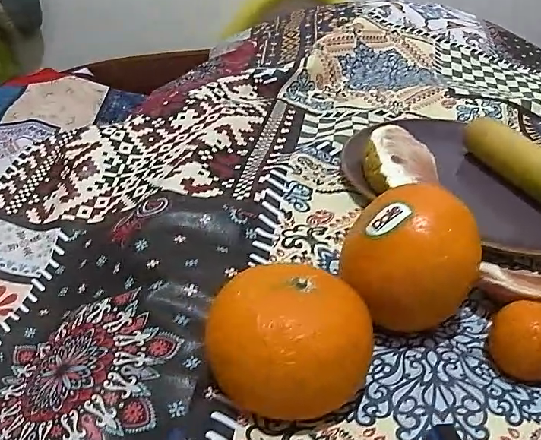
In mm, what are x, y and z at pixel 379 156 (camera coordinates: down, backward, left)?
(-40, -276, -64)

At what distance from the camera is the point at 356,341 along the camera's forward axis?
15.7 centimetres

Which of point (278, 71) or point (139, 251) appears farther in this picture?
point (278, 71)

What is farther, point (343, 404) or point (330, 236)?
point (330, 236)

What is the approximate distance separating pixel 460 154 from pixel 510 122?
0.143m

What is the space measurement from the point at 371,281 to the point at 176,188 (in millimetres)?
137

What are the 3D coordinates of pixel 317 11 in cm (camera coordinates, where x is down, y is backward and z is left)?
(-33.0, -68.2, -6.6)

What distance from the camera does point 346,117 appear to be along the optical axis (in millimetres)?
404

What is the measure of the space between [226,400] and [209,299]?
5.1 centimetres

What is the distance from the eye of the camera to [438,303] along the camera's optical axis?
7.04 inches

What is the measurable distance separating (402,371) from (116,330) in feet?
0.410

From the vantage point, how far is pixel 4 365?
7.99 inches

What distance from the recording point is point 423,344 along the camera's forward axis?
192mm

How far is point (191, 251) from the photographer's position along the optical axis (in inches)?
9.15

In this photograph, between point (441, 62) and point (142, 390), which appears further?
point (441, 62)

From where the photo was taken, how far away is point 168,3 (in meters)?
1.406

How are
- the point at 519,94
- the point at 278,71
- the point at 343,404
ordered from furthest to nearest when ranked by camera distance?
the point at 519,94, the point at 278,71, the point at 343,404

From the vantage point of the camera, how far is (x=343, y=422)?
0.525ft

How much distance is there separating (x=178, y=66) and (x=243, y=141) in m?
0.656

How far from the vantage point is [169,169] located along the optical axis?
0.976 feet

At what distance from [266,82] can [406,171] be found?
21.3 cm

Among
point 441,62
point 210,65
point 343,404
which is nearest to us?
point 343,404

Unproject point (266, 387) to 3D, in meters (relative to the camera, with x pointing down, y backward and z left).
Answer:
(0.055, -0.147, 0.002)
